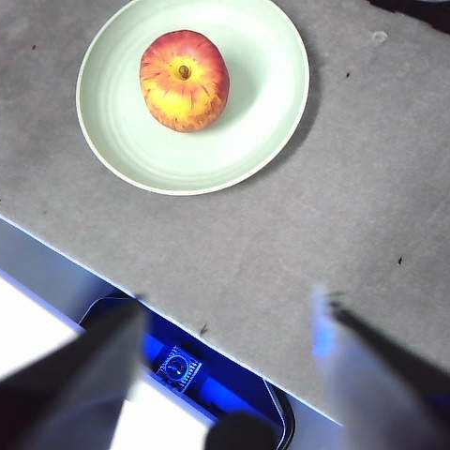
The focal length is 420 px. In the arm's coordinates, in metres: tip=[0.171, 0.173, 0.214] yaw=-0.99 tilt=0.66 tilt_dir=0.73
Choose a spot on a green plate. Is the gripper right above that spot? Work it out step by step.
Green plate: pixel (258, 41)
Where the gripper would land: (259, 329)
Error right in the image ≈ 0.001 m
Error up in the image ≈ 0.251 m
Image right, in the arm's axes = (cos(yaw), sin(yaw)) = (cos(-0.99), sin(-0.99)) = (0.549, -0.836)
Image up, in the arm's axes = (-sin(yaw), cos(yaw)) = (0.836, 0.549)
Move = error right × image right + error up × image up = 0.001 × (0.549, -0.836) + 0.251 × (0.836, 0.549) = (0.210, 0.137) m
Target = tip + move = (0.171, 0.173) + (0.210, 0.137) = (0.381, 0.310) m
Distance to move = √(0.210² + 0.137²) = 0.251 m
Lined up (within 0.02 m)? 0.251 ≥ 0.02, so no
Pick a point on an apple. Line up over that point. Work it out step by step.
Apple: pixel (185, 82)
Where the gripper would land: (259, 329)
Error right in the image ≈ -0.051 m
Error up in the image ≈ 0.174 m
Image right, in the arm's axes = (cos(yaw), sin(yaw)) = (cos(-0.99), sin(-0.99)) = (0.549, -0.836)
Image up, in the arm's axes = (-sin(yaw), cos(yaw)) = (0.836, 0.549)
Move = error right × image right + error up × image up = -0.051 × (0.549, -0.836) + 0.174 × (0.836, 0.549) = (0.117, 0.138) m
Target = tip + move = (0.171, 0.173) + (0.117, 0.138) = (0.288, 0.311) m
Distance to move = √(0.117² + 0.138²) = 0.181 m
Lined up before moving (within 0.02 m)? 0.181 ≥ 0.02, so no
